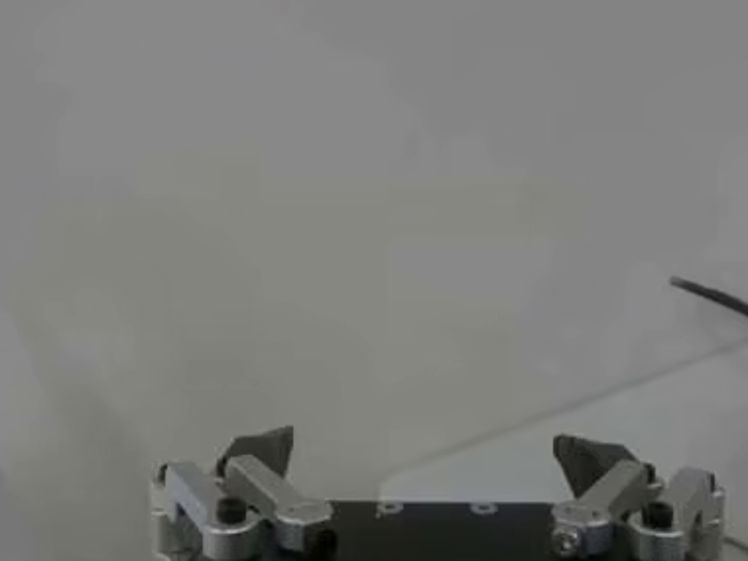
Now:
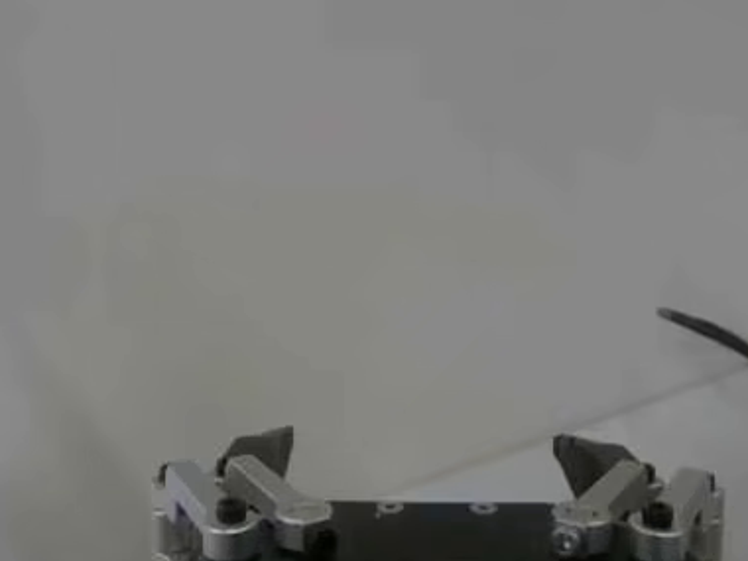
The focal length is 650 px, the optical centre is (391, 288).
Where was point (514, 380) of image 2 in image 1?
[526, 354]
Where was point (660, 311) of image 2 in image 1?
[671, 280]
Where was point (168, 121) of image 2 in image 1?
[175, 97]
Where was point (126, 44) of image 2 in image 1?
[132, 20]
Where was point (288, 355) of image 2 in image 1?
[300, 332]
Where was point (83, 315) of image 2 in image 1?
[94, 296]
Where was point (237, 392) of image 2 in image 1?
[249, 371]
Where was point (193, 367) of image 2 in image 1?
[205, 346]
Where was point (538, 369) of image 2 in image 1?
[550, 342]
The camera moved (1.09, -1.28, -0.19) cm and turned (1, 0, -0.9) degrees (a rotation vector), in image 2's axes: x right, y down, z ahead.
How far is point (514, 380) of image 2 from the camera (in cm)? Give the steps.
Same point in image 1: (526, 354)
Lens distortion: small
Corrected for the turn = (526, 354) rotated by (-1, 0, 0.9) degrees = (525, 368)
Disparity in y = 368 - 380 = -12 px
Pixels from centre = 368 - 288 = 80 px
Depth = (focal length × move down - pixels from centre × move ahead) / disparity = (650 × (-1.28) - 80 × (-0.19)) / (-12) = (-832 - (-15.2)) / (-12) = -816.8 / (-12) = 68.1 cm
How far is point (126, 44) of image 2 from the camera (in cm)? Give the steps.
Same point in image 1: (132, 20)
Lens distortion: small
Corrected for the turn = (132, 20) rotated by (-1, 0, 0.9) degrees = (138, 29)
Disparity in y = 29 - 44 = -15 px
Pixels from centre = 29 - 288 = -259 px
Depth = (focal length × move down - pixels from centre × move ahead) / disparity = (650 × (-1.28) - (-259) × (-0.19)) / (-15) = (-832 - 49.21) / (-15) = -881.21 / (-15) = 58.7 cm
